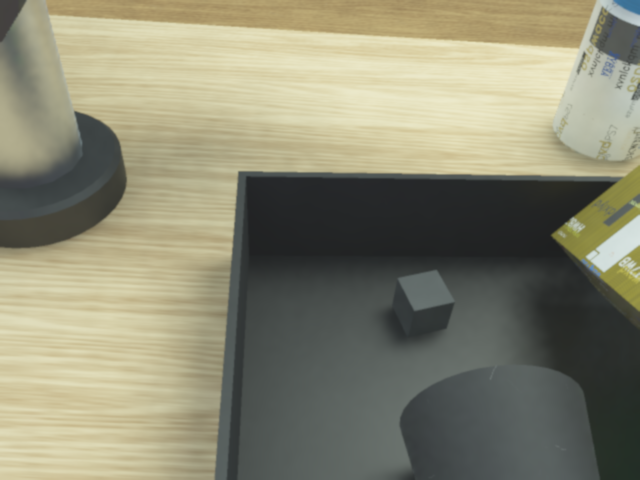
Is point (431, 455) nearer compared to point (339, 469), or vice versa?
point (431, 455)

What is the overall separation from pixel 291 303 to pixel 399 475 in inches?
5.15

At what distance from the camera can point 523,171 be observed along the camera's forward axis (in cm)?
54.4

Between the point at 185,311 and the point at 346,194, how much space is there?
0.13 meters

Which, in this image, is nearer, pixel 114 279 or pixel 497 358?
pixel 497 358

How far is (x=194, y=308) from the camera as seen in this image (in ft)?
1.40

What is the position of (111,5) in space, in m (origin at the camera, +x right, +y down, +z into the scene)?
(-0.642, -0.722, 2.012)

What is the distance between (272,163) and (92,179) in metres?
0.14

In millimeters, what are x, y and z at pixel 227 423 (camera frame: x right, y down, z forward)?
(-41, 81, 288)

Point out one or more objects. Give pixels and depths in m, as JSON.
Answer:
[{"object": "block", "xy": [422, 303], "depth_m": 0.400}]

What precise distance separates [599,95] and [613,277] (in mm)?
231

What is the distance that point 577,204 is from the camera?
435mm

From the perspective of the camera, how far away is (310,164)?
1.761 feet

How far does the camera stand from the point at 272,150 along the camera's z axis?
54.7cm

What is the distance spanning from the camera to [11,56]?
0.39m

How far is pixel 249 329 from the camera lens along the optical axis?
0.41 meters

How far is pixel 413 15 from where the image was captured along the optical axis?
6.779ft

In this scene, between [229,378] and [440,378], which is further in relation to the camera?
[440,378]
